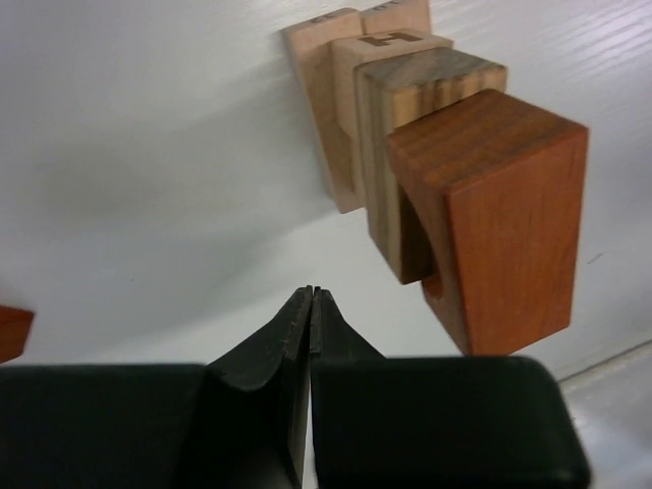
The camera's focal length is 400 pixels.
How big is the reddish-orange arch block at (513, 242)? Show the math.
Real size ≈ 6.5 cm
Opposite edges: (475, 95), (539, 339)
Apparent size = sqrt((539 - 475)^2 + (339 - 95)^2) = 252 px
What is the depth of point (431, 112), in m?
0.09
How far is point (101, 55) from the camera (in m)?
0.13
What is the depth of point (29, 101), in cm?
13.2
